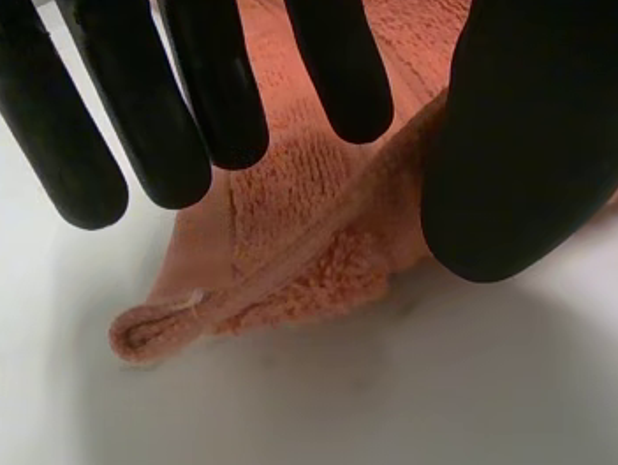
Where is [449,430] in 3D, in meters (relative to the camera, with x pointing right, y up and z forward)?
(0.030, -0.042, 0.146)

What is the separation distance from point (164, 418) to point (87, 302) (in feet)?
0.209

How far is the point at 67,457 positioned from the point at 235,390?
1.78 inches

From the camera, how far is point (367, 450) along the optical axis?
0.149 m

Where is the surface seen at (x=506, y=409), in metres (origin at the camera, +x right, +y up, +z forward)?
(0.041, -0.037, 0.146)

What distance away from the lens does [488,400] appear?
14.9 cm

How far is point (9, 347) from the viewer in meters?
0.213

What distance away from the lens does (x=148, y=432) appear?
17.0cm

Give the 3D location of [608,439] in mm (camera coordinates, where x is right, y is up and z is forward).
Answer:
(58, -40, 134)

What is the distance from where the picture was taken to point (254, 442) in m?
0.159

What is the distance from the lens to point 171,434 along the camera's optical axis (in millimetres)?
167

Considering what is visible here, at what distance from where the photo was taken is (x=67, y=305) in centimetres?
22.1

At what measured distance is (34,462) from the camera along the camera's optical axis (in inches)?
6.79

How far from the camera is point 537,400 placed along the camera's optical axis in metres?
0.145
